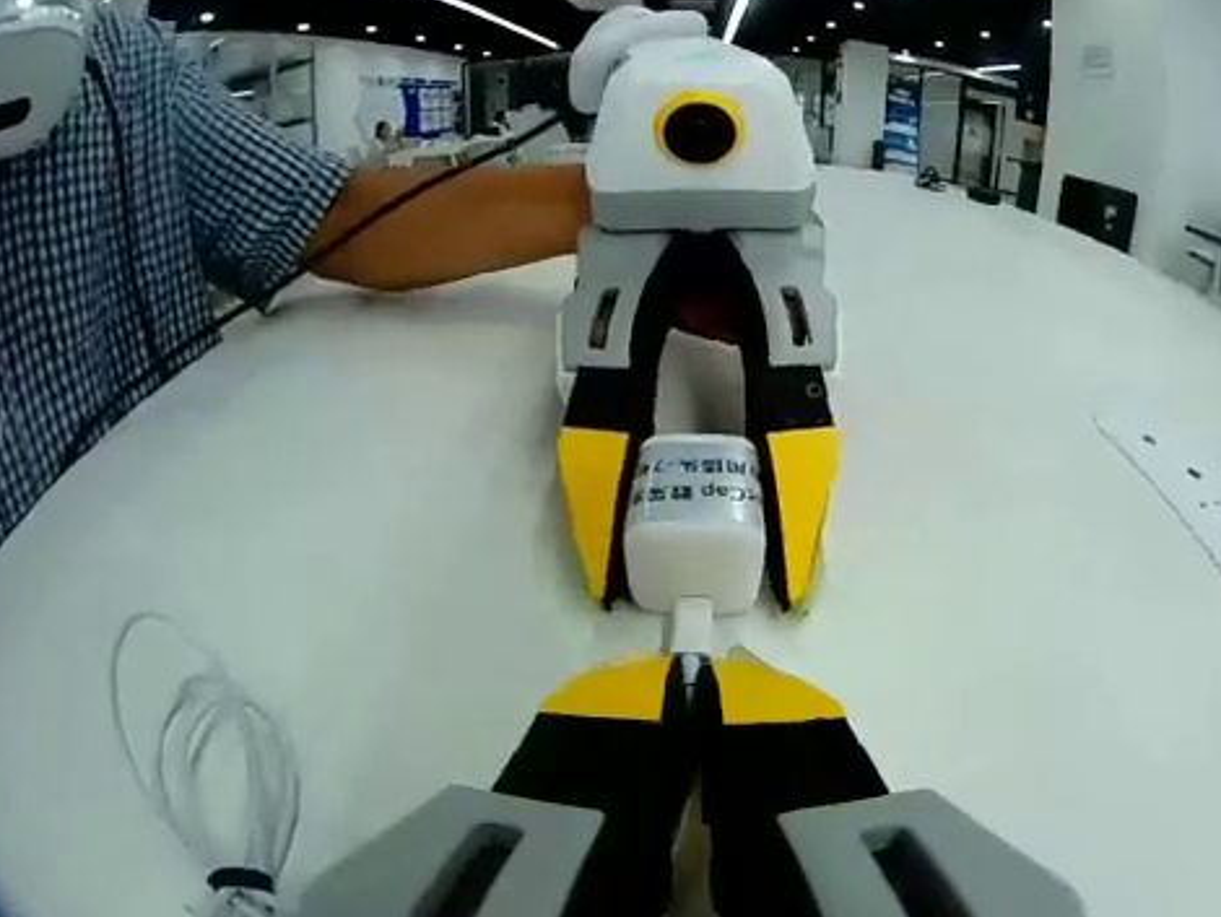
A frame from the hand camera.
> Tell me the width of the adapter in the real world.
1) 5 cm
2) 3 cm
2
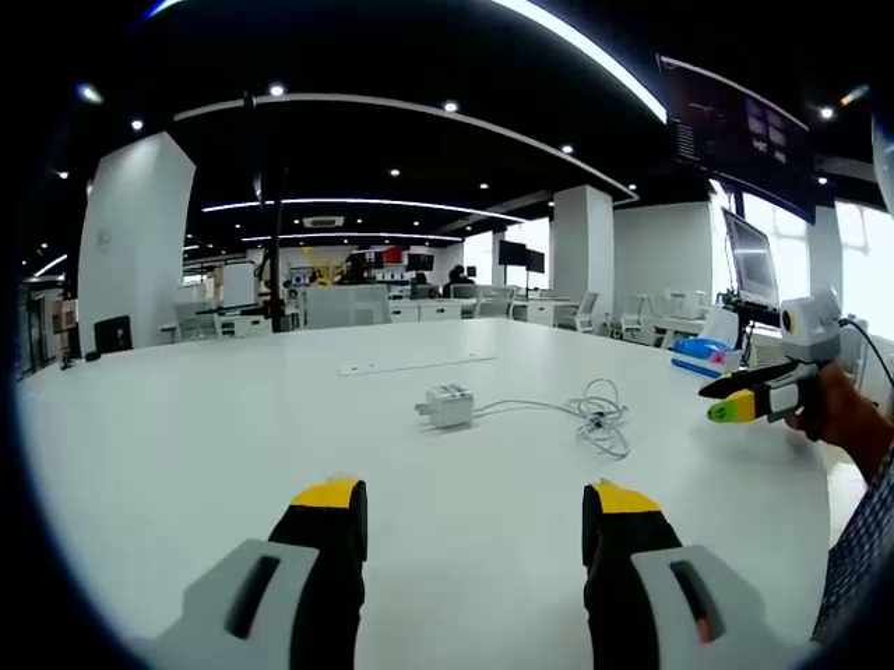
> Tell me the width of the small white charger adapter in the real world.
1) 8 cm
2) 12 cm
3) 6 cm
3
